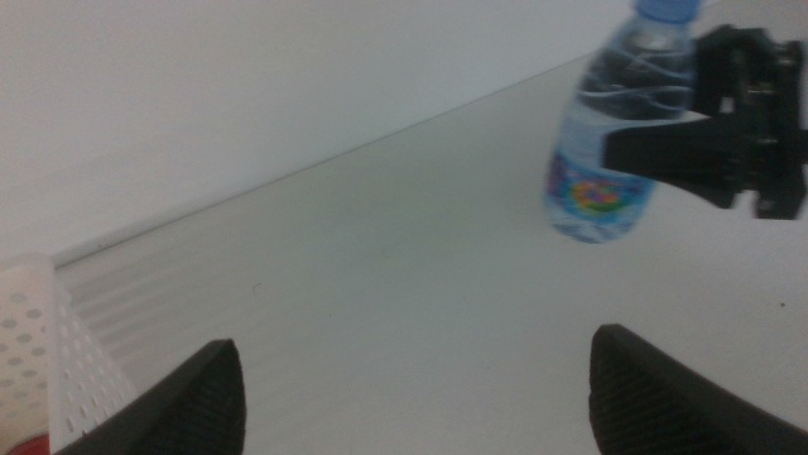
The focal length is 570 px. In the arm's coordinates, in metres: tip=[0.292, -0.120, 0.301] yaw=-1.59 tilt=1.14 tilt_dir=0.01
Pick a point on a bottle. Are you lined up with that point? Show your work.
Bottle: at (588, 142)
Going straight down, the gripper lands: below the image
Error right in the image ≈ 0.096 m
Error up in the image ≈ 0.205 m
Image right, in the arm's axes = (cos(yaw), sin(yaw)) = (cos(-1.59), sin(-1.59)) = (-0.019, -1.000)
Image up, in the arm's axes = (-sin(yaw), cos(yaw)) = (1.000, -0.019)
Move = error right × image right + error up × image up = 0.096 × (-0.019, -1.000) + 0.205 × (1.000, -0.019) = (0.203, -0.100) m
New position = tip + move = (0.292, -0.120) + (0.203, -0.100) = (0.495, -0.220) m
Length of the move = √(0.203² + (-0.100)²) = 0.226 m
Lined up (within 0.02 m)? 0.226 ≥ 0.02, so no
